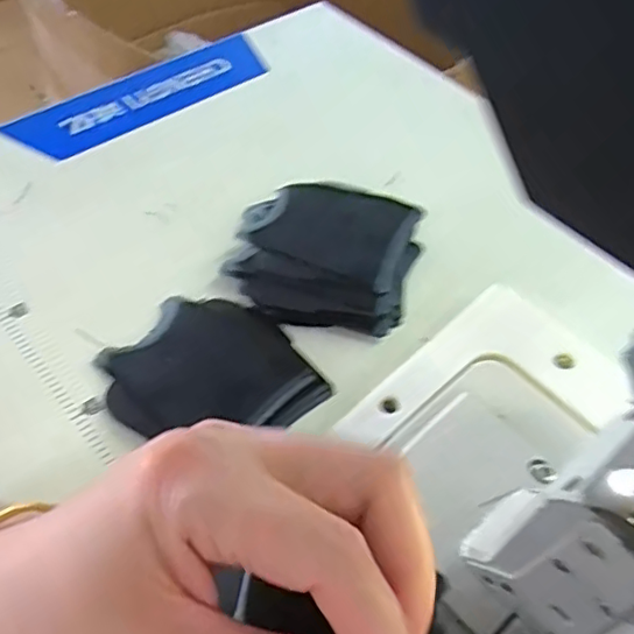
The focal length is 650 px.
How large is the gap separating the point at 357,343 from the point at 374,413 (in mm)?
62

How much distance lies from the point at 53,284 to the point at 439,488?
313 millimetres

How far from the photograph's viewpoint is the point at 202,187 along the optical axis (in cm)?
55.4

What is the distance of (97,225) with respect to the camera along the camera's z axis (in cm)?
51.8

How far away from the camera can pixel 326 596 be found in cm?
14.6

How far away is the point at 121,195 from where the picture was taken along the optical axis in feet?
1.751

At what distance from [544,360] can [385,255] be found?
12.9 centimetres

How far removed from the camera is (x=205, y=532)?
0.478 ft

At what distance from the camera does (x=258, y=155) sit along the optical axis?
596 mm

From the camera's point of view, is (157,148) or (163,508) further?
(157,148)

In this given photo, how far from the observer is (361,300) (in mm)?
444

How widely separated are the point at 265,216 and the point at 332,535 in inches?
14.39

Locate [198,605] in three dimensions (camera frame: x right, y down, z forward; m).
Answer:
(-0.028, 0.068, 0.154)

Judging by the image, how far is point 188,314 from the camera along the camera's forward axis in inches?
18.24

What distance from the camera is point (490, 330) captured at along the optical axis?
43.6cm

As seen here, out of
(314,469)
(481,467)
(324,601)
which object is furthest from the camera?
(481,467)

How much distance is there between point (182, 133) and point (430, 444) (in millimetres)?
368

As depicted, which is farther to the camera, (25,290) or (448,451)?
(25,290)

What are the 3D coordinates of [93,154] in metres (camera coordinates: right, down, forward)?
(-0.194, -0.141, 0.564)

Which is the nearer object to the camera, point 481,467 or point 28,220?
point 481,467

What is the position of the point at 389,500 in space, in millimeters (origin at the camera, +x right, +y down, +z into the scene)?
(19, 47, 167)

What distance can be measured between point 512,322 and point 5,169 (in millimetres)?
416

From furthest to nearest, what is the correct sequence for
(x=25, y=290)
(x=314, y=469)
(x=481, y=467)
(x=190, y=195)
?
(x=190, y=195)
(x=25, y=290)
(x=481, y=467)
(x=314, y=469)
